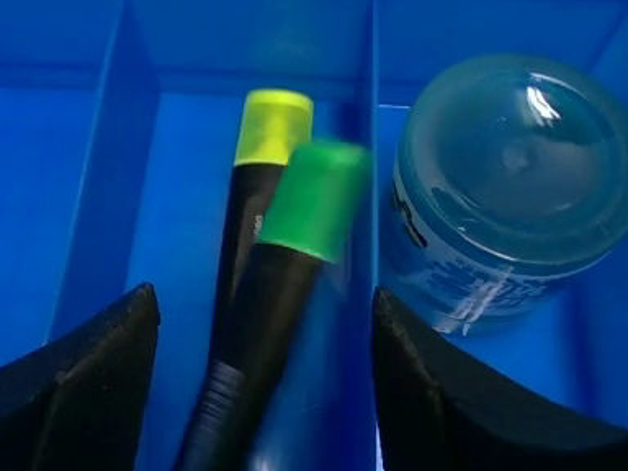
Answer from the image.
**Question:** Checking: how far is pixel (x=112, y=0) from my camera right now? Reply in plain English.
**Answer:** By my estimate, pixel (x=112, y=0) is 0.210 m from the camera.

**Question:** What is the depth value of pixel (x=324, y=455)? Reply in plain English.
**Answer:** By my estimate, pixel (x=324, y=455) is 0.200 m from the camera.

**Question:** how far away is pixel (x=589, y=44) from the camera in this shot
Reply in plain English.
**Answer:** In this image, the depth of pixel (x=589, y=44) is roughly 0.215 m.

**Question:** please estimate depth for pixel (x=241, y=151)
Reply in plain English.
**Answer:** In camera coordinates, pixel (x=241, y=151) has a depth of 0.228 m.

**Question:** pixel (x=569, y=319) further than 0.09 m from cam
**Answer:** yes

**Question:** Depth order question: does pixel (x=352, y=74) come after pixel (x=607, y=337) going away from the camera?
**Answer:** yes

